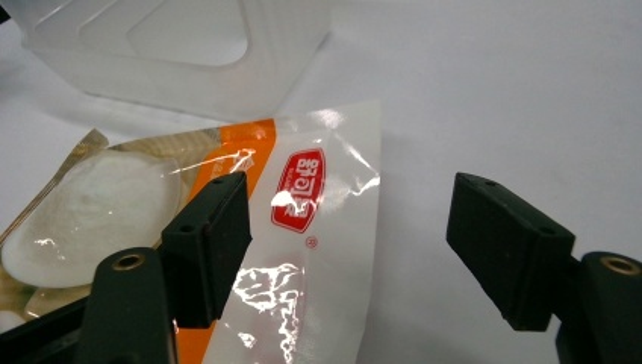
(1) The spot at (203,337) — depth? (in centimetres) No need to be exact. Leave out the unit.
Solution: 14
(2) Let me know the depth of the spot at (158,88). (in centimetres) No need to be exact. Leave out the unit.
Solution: 23
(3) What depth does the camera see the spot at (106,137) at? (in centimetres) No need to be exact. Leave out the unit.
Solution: 25
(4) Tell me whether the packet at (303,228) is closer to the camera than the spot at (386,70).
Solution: Yes
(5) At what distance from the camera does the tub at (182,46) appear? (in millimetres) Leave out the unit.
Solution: 240
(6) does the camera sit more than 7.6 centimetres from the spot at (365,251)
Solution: Yes
